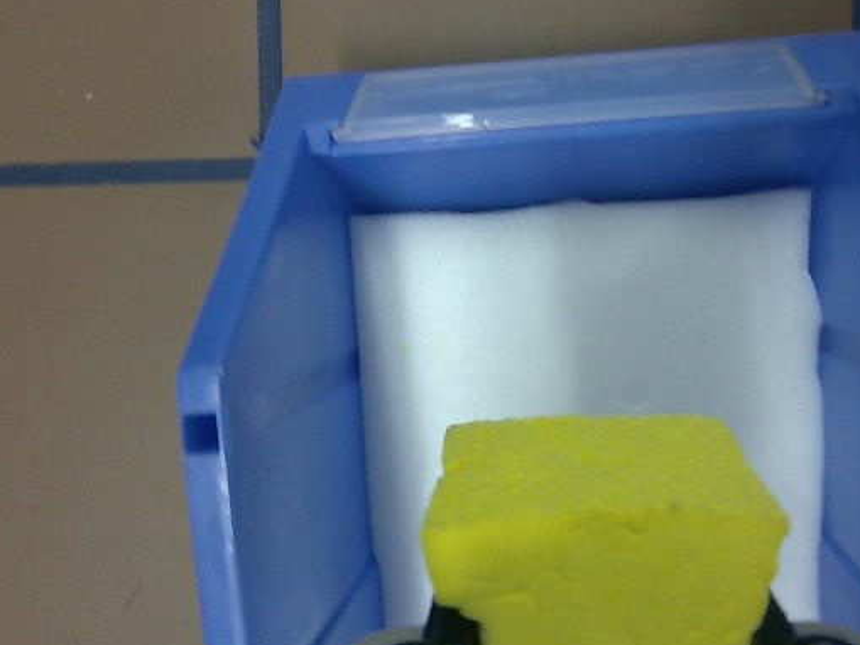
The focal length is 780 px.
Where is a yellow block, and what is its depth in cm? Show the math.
Location: (607, 546)
Endpoints: (428, 563), (776, 563)
Size in the image = 776 - 428 = 348 px
True size ≈ 6.0 cm
Distance from the camera = focal length * true size / size in the image = 780 * 6.0 / 348 = 13.4 cm
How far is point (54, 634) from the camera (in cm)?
36.6
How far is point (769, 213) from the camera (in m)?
0.286
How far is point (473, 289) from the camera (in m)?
0.294
